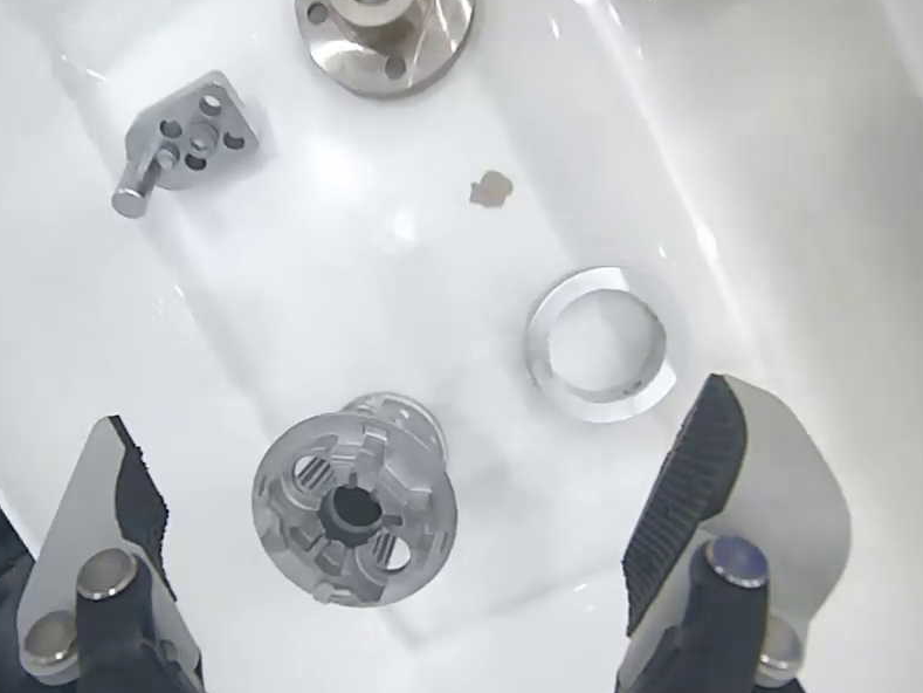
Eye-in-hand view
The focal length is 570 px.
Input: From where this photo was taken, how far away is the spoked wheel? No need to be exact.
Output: It's roughly 16 centimeters from the lens.
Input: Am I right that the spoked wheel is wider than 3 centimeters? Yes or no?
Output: Yes.
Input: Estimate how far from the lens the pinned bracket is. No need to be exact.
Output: Maybe 18 centimeters.
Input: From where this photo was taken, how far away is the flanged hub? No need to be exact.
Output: Around 17 centimeters.
